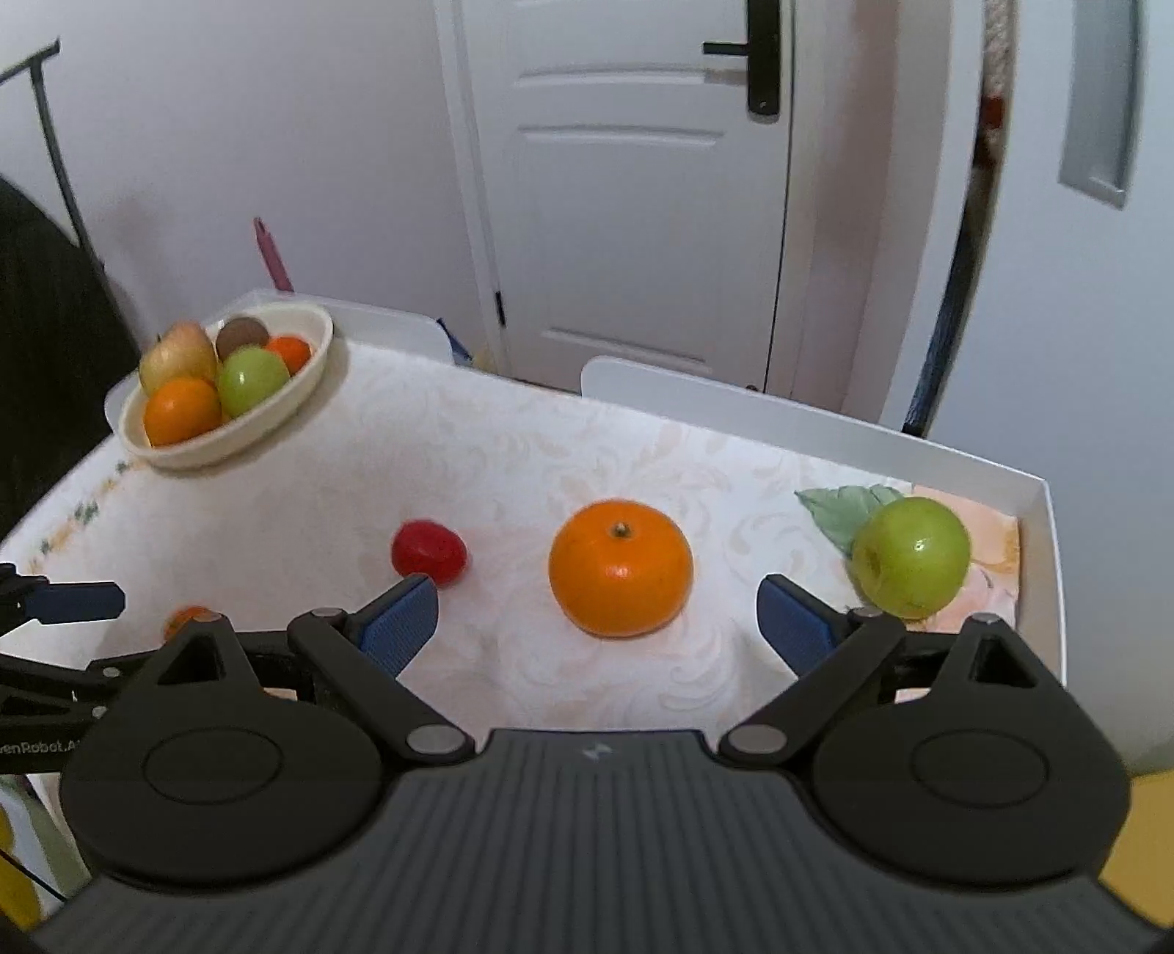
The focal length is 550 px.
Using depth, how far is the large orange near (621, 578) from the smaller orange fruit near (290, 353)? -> 316 millimetres
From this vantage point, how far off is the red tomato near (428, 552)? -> 234 millimetres
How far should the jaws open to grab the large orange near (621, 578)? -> 58 millimetres
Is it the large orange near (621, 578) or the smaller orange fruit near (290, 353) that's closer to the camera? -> The large orange
